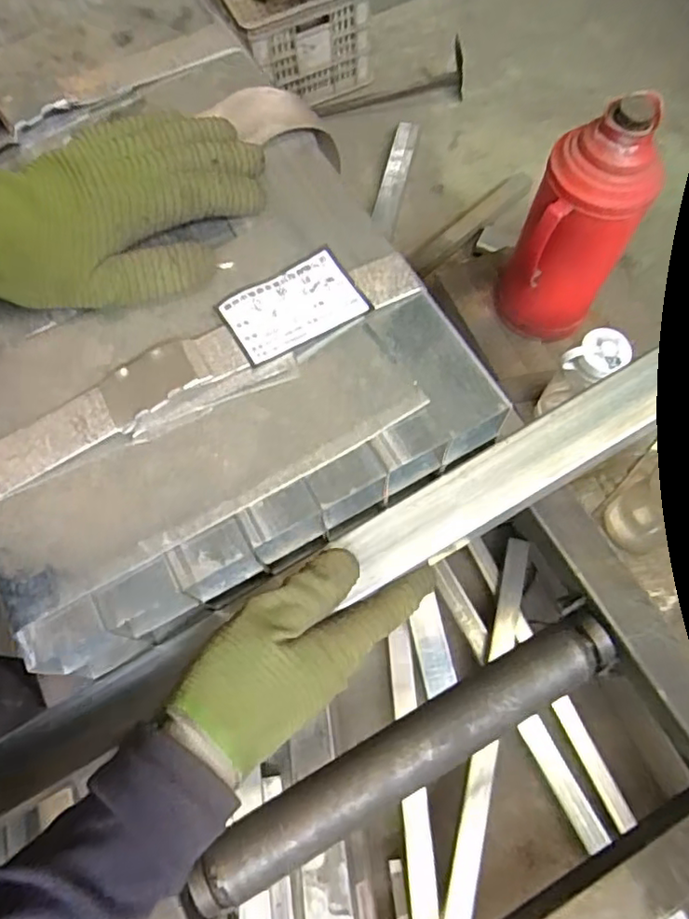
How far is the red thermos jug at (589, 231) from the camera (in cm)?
88.2
